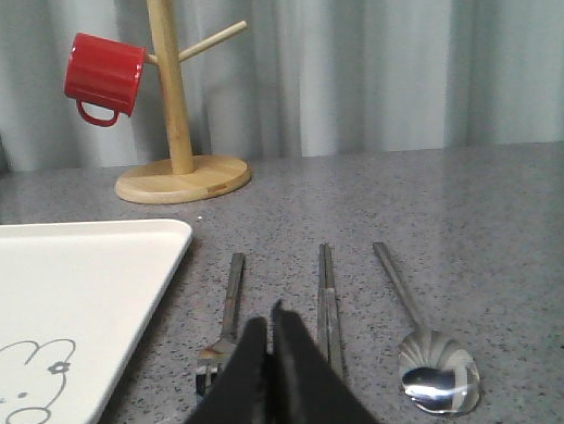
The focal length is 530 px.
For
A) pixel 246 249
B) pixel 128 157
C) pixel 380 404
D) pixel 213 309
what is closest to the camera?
pixel 380 404

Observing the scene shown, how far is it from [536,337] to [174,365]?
0.19 m

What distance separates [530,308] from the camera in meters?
0.32

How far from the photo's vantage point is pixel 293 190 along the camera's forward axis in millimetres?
552

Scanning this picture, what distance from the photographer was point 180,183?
56.2 centimetres

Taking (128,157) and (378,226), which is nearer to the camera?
(378,226)

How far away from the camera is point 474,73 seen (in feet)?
2.14

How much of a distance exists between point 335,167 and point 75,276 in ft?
1.07

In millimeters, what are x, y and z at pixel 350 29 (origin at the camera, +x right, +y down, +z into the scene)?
(80, -213, 630)

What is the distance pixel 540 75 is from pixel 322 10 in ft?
0.87

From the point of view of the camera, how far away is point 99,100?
52.6cm

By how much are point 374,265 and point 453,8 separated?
373 mm

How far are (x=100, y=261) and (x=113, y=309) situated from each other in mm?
81

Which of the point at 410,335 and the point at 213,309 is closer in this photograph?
the point at 410,335

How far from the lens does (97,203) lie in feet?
1.80

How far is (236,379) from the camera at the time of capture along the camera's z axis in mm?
86

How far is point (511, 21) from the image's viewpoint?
2.040 feet

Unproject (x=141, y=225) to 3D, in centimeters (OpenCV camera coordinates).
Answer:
(-12.0, 1.2, 45.3)

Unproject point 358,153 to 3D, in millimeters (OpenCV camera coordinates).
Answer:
(95, -72, 670)

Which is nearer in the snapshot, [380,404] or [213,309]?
[380,404]

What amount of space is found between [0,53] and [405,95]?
1.619 feet

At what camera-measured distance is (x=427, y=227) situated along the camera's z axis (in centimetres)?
44.0

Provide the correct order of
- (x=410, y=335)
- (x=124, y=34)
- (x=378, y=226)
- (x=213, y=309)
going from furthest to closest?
1. (x=124, y=34)
2. (x=378, y=226)
3. (x=213, y=309)
4. (x=410, y=335)
